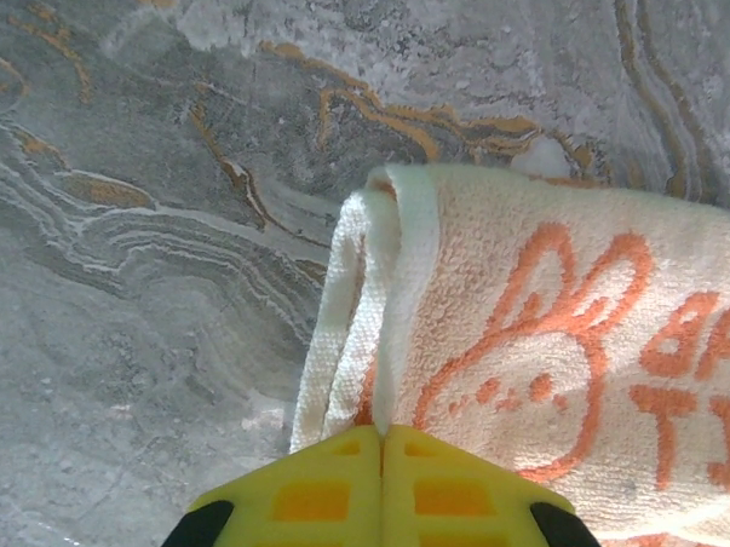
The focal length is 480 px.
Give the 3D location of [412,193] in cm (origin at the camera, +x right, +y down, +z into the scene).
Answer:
(0.8, -1.4, 8.2)

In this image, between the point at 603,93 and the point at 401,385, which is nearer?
the point at 401,385

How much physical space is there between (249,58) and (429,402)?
7.6cm

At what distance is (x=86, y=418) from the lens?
0.10 m

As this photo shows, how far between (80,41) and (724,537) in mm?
181

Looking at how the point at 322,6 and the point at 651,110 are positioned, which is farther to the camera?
the point at 651,110

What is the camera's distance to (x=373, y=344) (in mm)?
86

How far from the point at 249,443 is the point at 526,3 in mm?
116

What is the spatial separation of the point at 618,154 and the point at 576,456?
0.07 metres

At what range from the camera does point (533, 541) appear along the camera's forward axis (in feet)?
0.18

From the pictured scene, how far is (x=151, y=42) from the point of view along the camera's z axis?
0.09m

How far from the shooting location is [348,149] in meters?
0.10

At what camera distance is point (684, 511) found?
11.2cm

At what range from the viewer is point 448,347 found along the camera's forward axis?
0.09 metres

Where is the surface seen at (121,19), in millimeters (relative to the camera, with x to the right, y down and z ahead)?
(-43, -45, 84)

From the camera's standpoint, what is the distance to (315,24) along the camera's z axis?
0.09 metres

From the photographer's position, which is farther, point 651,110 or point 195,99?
point 651,110

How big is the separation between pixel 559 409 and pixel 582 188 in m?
0.05

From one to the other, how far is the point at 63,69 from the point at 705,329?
0.479 ft

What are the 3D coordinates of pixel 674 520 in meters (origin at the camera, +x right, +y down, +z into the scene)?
(0.076, 0.061, 0.113)

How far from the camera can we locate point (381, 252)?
0.265 ft
